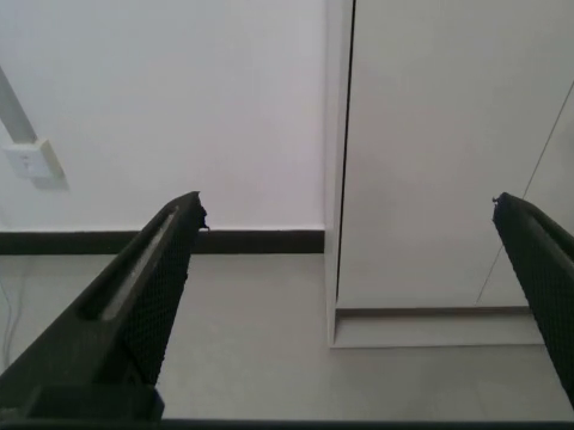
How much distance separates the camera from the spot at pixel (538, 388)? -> 60.4 centimeters.
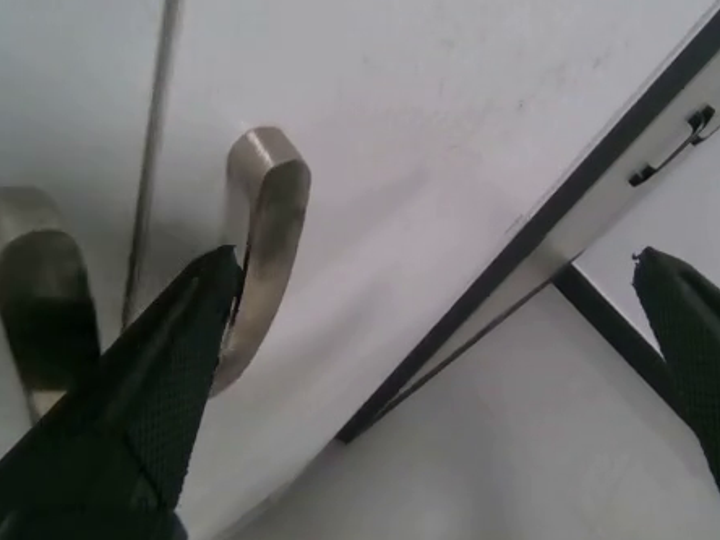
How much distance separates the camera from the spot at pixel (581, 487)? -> 100.5 centimeters.
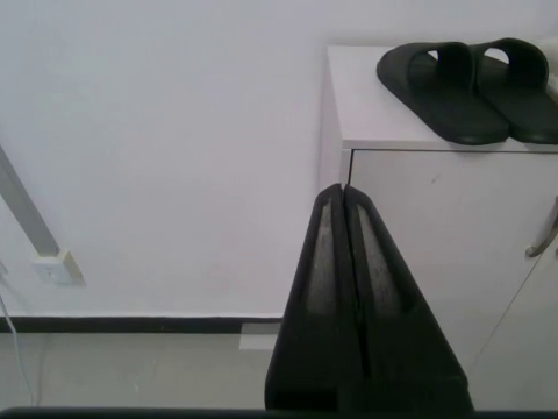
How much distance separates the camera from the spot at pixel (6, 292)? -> 83.5 centimeters.
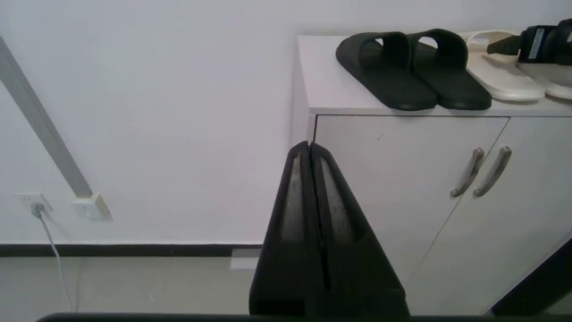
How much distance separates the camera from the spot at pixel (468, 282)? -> 57.0 centimeters.
